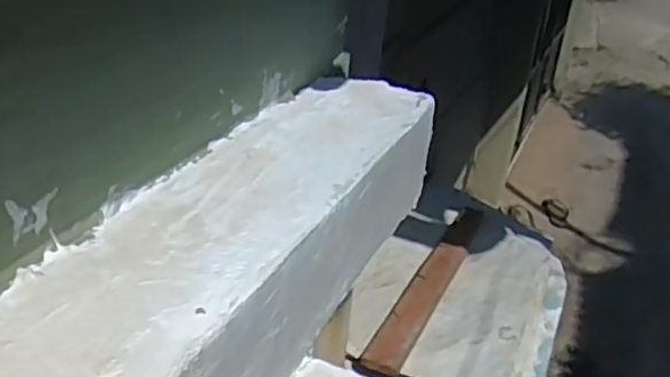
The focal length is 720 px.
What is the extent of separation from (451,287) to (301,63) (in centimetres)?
81.6

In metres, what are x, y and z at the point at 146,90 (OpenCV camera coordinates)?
(-0.090, -0.047, 0.346)

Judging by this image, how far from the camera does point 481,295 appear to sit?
1.21 m

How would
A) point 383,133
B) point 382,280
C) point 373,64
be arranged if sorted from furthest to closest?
point 382,280
point 373,64
point 383,133

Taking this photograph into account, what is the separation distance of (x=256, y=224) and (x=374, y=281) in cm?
87.3

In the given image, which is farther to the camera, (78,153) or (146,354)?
(78,153)

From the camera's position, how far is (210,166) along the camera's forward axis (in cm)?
38.9

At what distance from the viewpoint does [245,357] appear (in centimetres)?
30.7

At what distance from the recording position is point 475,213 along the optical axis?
4.724 ft

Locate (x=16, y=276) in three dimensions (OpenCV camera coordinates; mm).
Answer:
(-128, 35, 289)

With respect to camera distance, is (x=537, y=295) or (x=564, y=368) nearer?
(x=537, y=295)

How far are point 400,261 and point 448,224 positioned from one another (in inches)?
7.14

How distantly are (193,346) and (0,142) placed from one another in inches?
4.08

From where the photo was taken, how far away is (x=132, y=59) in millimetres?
335

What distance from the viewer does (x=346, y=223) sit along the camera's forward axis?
38.9 cm

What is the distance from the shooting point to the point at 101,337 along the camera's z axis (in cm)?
26.3

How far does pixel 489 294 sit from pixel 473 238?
0.15m

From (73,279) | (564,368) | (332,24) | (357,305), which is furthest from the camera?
(564,368)

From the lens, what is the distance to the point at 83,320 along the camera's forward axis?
27.1 centimetres

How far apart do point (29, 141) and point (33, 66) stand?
2.9 centimetres

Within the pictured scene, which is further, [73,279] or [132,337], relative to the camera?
[73,279]

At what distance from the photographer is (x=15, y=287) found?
0.28 metres

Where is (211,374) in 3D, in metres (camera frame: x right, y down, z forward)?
(-0.048, 0.073, 0.280)
